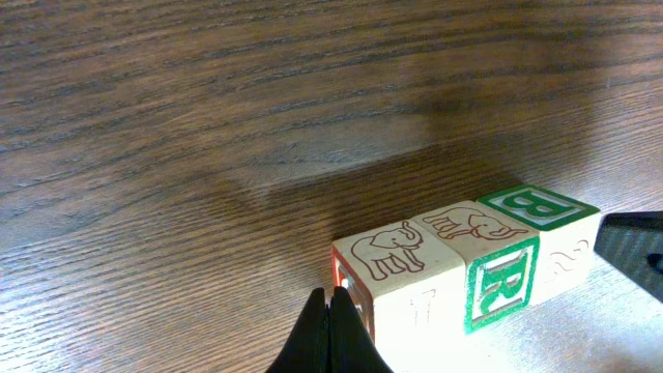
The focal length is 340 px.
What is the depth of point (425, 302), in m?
0.094
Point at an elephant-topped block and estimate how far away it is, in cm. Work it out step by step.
Location: (399, 270)
Opposite edges: (387, 224), (416, 342)
Size in pixels = sqrt((416 - 387)^2 + (342 - 224)^2) = 122 px
Actual size ≈ 3.7 cm
Depth = focal length * actual size / size in pixels = 340 * 3.7 / 122 = 10.3 cm
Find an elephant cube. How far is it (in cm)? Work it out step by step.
Location: (493, 242)
Opposite edges: (464, 202), (514, 311)
Size in pixels = sqrt((514 - 464)^2 + (311 - 202)^2) = 120 px
Actual size ≈ 4.0 cm
Depth = focal length * actual size / size in pixels = 340 * 4.0 / 120 = 11.3 cm
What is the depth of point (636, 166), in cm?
16.8
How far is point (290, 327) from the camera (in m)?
0.119
